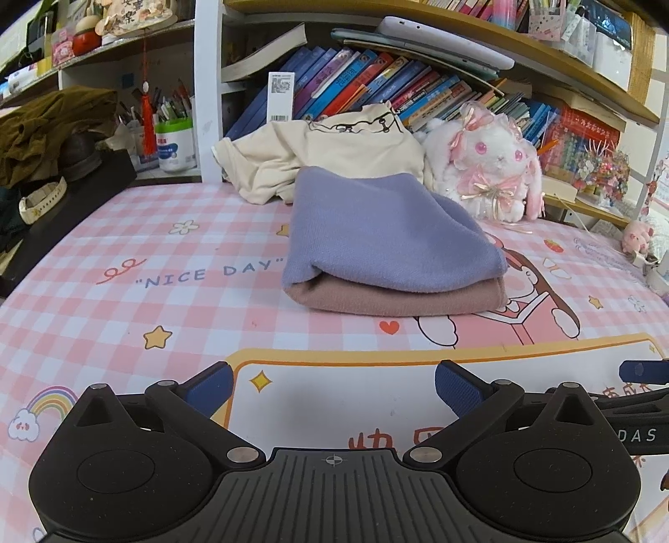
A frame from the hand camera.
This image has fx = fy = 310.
In camera coordinates, the books at pixel (355, 83) have a depth of 44.8 cm.
From the look of it, the spot at pixel (539, 225) is 45.8 cm from the camera.
As for the spot at pixel (402, 195) and the spot at pixel (121, 293), the farther away is the spot at pixel (402, 195).
The distance from the camera to the spot at pixel (531, 94) is 47.5 cm.
The distance from the camera to the spot at pixel (493, 194) exceeds that to the spot at pixel (315, 511) by 36.5 cm.
Relative to the camera, the spot at pixel (181, 128) sits at a depth of 46.9 cm.
Going straight from the books at pixel (355, 83) to the spot at pixel (531, 94) covers 39.3 cm.
